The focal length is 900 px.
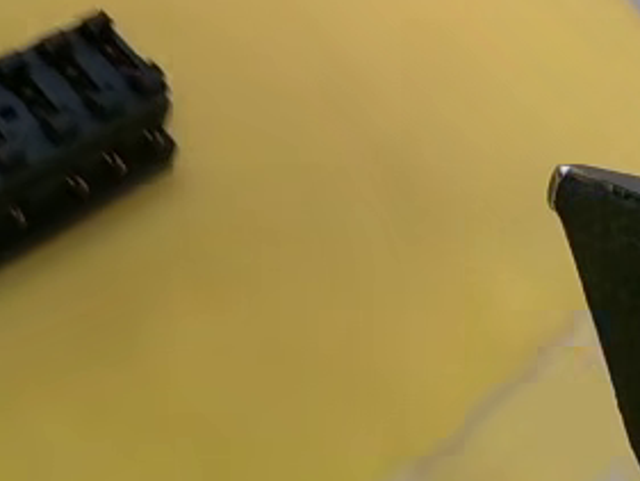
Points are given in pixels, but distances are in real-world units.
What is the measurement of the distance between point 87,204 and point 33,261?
0.81 inches

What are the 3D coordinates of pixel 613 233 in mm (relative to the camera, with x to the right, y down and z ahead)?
(30, -1, 100)

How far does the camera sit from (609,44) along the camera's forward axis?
1.261ft

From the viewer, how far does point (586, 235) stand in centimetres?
10.6

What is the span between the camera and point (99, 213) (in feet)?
0.80

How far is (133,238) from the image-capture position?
0.24m

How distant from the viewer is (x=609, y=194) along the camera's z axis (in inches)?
3.93

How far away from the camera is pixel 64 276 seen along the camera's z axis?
9.06 inches

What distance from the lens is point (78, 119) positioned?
224 mm

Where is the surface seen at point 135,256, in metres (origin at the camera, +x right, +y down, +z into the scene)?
(-0.050, 0.005, 0.242)

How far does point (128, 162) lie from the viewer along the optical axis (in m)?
0.24

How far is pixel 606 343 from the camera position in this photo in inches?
4.08

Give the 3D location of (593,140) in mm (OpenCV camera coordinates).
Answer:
(97, -37, 343)
